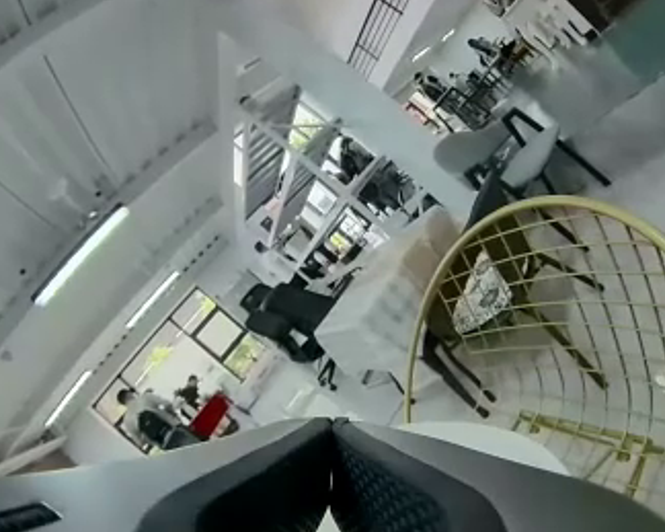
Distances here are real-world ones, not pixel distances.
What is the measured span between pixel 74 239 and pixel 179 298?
2.03m

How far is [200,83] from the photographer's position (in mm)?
2415

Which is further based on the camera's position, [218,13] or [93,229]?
[93,229]

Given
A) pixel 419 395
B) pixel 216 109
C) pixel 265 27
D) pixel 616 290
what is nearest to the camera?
pixel 616 290

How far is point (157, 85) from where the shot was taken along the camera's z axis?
202.0 cm

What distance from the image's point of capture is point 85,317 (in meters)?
3.38

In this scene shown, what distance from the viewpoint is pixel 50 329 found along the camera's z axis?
2.79 metres

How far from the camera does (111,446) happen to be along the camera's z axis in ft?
12.66

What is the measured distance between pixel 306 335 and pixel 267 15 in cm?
225.1

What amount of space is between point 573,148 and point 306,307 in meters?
1.59

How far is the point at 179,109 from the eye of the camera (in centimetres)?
246.4

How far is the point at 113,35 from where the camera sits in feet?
4.55

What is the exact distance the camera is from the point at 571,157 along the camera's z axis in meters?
1.17

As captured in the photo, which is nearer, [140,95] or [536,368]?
[536,368]

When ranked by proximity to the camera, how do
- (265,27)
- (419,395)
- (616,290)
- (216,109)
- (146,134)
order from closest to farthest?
(616,290) < (419,395) < (265,27) < (146,134) < (216,109)

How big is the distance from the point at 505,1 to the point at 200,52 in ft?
12.58

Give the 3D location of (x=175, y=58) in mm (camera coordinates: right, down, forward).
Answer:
(-1208, -1586, 1966)

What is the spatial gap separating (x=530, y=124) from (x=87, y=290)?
432.8 centimetres

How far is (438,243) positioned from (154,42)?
2.26m

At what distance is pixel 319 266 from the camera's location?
345.9 cm

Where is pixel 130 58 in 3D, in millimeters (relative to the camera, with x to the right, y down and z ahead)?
(-1355, -1379, 1624)

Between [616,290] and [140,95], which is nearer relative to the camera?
[616,290]

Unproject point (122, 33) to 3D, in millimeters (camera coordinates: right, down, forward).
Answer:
(-1302, -1424, 1423)
